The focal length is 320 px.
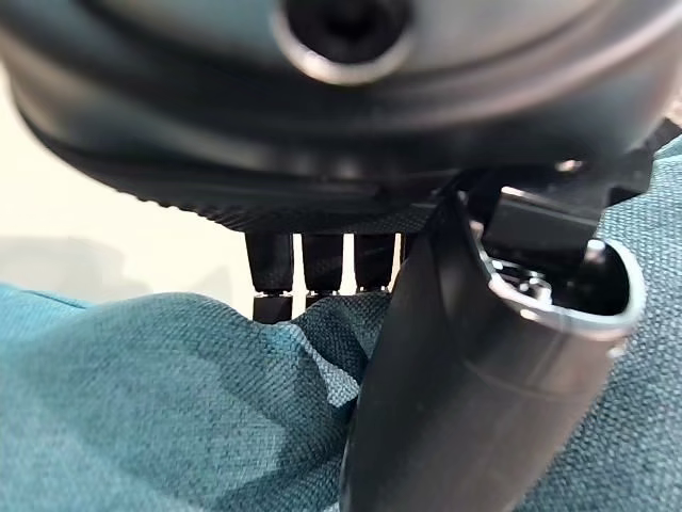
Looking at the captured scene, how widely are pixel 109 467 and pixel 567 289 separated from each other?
0.12m

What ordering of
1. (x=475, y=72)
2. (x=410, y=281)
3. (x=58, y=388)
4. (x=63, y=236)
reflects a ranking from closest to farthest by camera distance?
(x=475, y=72), (x=410, y=281), (x=58, y=388), (x=63, y=236)

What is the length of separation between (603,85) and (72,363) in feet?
0.48

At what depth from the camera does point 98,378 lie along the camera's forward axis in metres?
0.10

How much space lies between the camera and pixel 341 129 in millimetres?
52

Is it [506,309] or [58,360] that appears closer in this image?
[506,309]

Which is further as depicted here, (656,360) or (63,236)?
(63,236)

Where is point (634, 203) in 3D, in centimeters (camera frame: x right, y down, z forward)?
(9.1, -2.1, 10.6)

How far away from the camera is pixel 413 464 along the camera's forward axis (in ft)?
0.24

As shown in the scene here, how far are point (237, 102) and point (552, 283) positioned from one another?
0.07m

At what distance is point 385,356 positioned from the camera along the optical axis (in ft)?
0.26

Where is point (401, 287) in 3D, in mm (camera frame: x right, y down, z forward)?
(11, 5, 78)

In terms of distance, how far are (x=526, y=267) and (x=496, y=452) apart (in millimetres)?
37

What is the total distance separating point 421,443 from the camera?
0.07m

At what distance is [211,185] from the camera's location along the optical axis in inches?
2.44

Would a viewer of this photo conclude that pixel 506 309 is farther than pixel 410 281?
No

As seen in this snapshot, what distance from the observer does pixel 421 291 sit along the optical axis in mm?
68

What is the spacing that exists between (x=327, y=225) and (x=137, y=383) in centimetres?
7.4

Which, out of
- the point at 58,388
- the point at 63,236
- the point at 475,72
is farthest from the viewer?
the point at 63,236

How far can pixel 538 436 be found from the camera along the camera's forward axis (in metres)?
0.06

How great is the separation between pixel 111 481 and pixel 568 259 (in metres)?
0.13

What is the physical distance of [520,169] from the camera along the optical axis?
6.1 centimetres

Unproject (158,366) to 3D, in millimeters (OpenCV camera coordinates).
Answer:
(-60, 29, 97)
